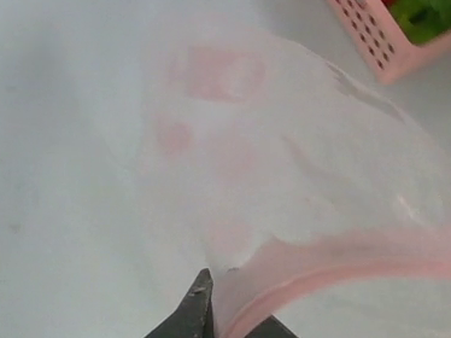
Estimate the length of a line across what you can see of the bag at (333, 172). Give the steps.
Actual size: about 27.4 cm
Edge pixels: (146, 203), (445, 155)
Size in the image = sqrt((445 - 146)^2 + (203 - 155)^2) = 303 px
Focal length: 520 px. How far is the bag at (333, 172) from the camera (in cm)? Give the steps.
Distance from the camera = focal length * actual size / size in the image = 520 * 27.4 / 303 = 47.0 cm
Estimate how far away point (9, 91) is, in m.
0.46
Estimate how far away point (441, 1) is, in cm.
41.9
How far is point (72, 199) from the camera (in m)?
0.45
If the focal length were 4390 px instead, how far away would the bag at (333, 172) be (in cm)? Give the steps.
Distance from the camera = focal length * actual size / size in the image = 4390 * 27.4 / 303 = 397.0 cm
